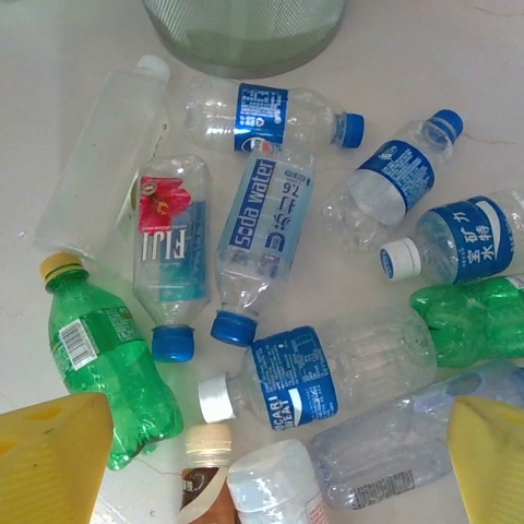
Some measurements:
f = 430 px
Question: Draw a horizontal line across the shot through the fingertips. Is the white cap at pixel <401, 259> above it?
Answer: yep

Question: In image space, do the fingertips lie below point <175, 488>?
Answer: nope

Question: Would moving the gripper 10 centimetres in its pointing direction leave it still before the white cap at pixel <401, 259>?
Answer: yep

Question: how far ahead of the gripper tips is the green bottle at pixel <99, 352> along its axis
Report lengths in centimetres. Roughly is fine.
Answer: approx. 16 centimetres

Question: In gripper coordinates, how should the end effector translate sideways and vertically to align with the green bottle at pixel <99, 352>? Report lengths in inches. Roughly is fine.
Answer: 5 inches left, 4 inches down

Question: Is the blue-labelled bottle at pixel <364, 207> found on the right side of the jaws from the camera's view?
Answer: yep

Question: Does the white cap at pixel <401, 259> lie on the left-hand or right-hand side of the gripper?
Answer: right

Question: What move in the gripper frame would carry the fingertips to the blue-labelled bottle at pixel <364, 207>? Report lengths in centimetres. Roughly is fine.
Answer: 6 centimetres right, 4 centimetres down, 24 centimetres forward

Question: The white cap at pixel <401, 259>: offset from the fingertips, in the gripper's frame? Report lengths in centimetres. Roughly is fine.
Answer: 9 centimetres right, 7 centimetres down, 22 centimetres forward

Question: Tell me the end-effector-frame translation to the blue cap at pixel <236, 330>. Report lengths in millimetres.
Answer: 32 millimetres left, 109 millimetres down, 184 millimetres forward

